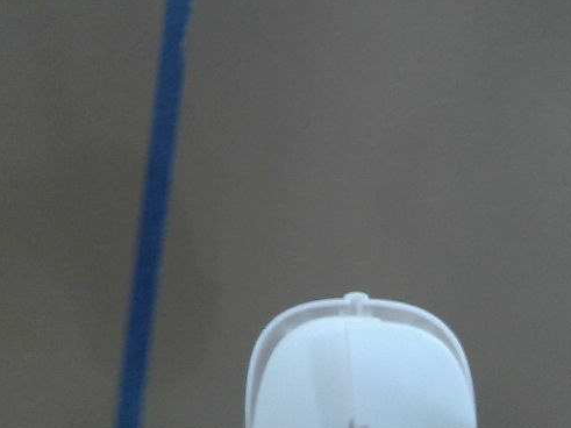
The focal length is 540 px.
What distance is the spot at <419, 129> from the camera at?
Options: 13.5 inches | 9.4 inches
Answer:
9.4 inches
Depth estimate for the spot at <145, 250>, please.
Options: 28.1 inches | 8.6 inches | 15.5 inches
Answer:
8.6 inches
Which one's nearer, the spot at <54, 33> or the spot at <423, 249>?
Options: the spot at <423, 249> | the spot at <54, 33>
Answer:
the spot at <54, 33>
I'd like the distance from the camera to the spot at <395, 9>.
Options: 1.9 inches | 9.1 inches | 19.8 inches | 4.2 inches
Answer:
9.1 inches
Along the viewing direction, how far away is the spot at <545, 148>?
Options: 10.0 inches | 6.3 inches
Answer:
10.0 inches
depth of the spot at <187, 427>
Options: 9.0 inches | 5.0 inches
Answer:
9.0 inches
